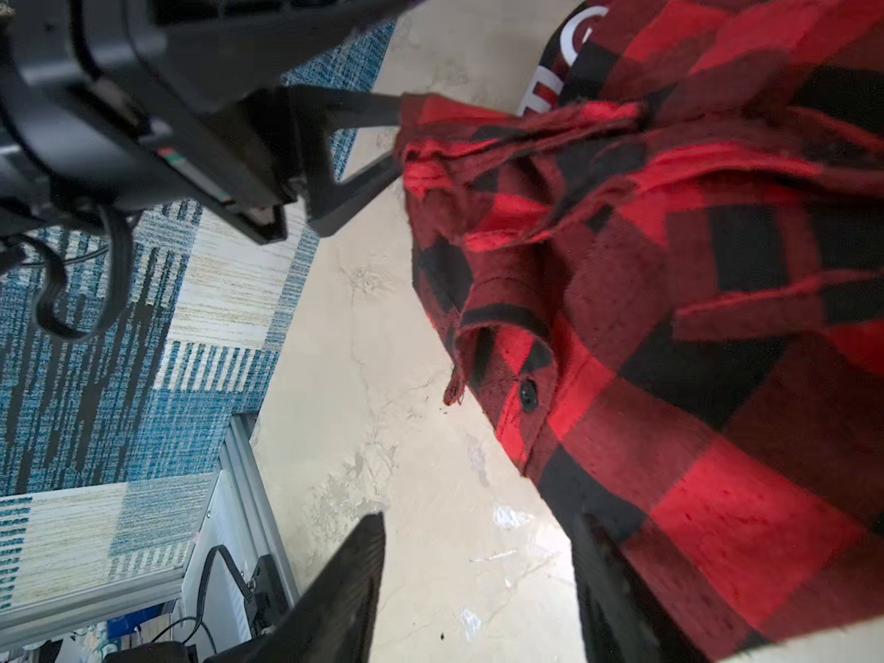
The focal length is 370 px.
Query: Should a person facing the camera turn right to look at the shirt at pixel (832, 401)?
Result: no
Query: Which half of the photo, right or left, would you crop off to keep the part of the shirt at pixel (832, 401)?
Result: left
